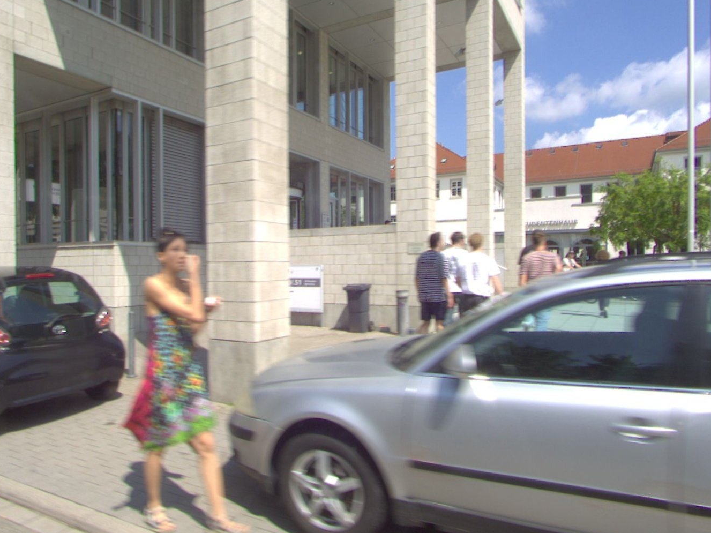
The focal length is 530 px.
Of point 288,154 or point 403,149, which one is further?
point 403,149

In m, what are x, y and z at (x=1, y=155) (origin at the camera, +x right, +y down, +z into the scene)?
(-5.72, -1.73, 7.97)

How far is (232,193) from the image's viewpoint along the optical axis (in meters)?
5.40

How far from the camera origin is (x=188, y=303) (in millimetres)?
2864

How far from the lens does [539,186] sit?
67594 mm

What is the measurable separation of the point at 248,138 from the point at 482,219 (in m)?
10.9

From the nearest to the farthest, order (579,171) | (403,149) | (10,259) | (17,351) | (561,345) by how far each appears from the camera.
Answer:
(561,345) → (17,351) → (10,259) → (403,149) → (579,171)

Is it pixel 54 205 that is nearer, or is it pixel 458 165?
pixel 54 205

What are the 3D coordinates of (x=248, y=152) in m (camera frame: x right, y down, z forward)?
(-1.11, -1.13, 5.31)

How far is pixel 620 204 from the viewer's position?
2283 cm

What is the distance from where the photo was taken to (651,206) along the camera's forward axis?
2143 cm

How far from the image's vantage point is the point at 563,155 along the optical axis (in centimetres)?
7153

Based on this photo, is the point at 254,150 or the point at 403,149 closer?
the point at 254,150

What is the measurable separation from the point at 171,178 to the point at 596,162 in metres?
66.2

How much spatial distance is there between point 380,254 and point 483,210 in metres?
5.57

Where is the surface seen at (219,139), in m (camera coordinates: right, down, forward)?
(-1.45, -1.31, 5.48)

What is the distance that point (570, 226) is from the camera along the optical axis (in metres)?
44.6

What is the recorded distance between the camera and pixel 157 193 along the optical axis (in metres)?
11.2

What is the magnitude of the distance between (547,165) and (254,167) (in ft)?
232

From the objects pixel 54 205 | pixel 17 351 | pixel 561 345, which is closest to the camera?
pixel 561 345

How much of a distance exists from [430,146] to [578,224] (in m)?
37.8

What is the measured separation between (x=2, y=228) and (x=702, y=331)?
9.16m

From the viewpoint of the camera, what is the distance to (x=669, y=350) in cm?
247
